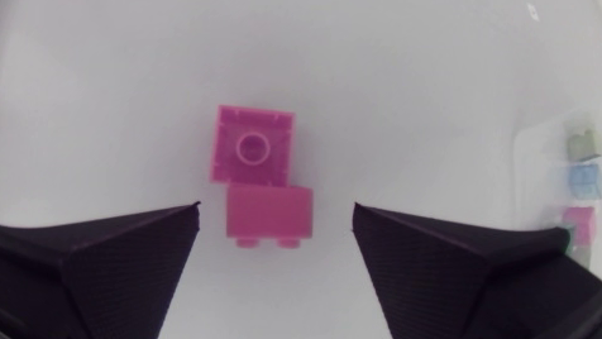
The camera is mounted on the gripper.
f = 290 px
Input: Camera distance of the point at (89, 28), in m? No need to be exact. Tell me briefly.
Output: The point at (89, 28) appears at a camera distance of 0.12 m.
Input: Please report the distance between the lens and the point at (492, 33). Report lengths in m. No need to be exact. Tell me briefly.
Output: The point at (492, 33) has a depth from the camera of 0.17 m.
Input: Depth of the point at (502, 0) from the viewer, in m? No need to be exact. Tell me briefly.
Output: The range from the camera to the point at (502, 0) is 0.17 m.
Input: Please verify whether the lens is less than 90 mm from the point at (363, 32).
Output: No.
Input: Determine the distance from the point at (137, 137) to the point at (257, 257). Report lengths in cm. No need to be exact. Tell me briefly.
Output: The distance from the point at (137, 137) to the point at (257, 257) is 8 cm.
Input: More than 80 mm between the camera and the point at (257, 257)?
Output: Yes.
